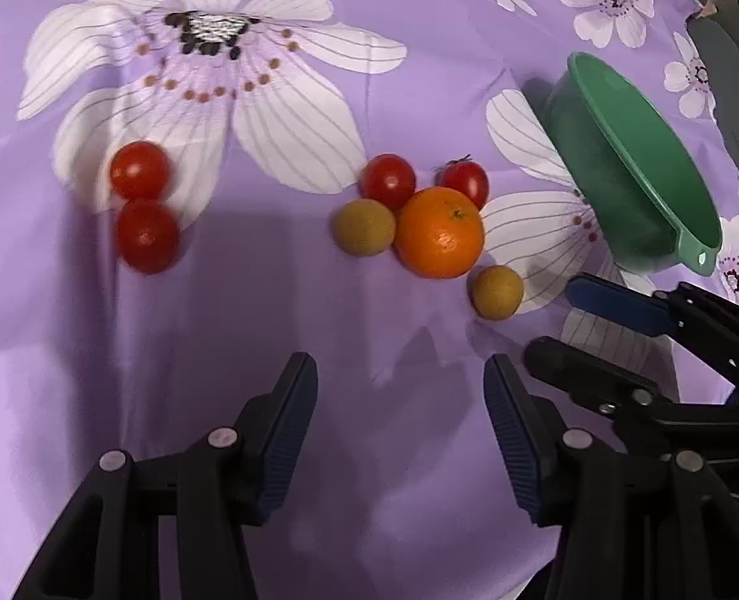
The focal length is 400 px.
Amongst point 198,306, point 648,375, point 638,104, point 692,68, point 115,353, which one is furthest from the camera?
point 692,68

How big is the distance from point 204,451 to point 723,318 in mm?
215

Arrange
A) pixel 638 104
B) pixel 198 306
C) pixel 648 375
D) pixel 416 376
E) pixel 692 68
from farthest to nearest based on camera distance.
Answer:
pixel 692 68 → pixel 638 104 → pixel 648 375 → pixel 416 376 → pixel 198 306

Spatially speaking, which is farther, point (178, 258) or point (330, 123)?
point (330, 123)

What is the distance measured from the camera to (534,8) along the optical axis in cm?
47.8

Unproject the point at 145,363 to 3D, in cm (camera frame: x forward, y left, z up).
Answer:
(12.2, 8.0, -2.4)

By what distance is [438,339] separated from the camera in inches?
6.96

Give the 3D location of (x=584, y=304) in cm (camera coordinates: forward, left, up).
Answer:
(16.7, -10.2, -0.4)

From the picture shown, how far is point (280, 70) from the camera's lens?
18.2 cm

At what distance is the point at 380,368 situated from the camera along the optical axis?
161mm

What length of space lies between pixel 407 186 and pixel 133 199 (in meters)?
0.123

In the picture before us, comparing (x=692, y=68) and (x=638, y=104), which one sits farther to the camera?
(x=692, y=68)

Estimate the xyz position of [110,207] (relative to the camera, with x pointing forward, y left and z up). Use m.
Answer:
(0.128, 0.103, 0.033)

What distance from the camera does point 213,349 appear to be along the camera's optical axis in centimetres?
13.7

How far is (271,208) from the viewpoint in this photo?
0.169 m

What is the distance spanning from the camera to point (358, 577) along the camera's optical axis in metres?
0.120

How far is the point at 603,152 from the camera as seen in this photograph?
0.199m

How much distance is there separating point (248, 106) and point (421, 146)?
103 millimetres

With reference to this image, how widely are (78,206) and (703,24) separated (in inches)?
46.01

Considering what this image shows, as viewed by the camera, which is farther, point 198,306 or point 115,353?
point 198,306

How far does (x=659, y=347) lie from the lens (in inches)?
7.75

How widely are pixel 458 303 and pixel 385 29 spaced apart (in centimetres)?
22.1

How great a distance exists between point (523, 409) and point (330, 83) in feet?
0.633
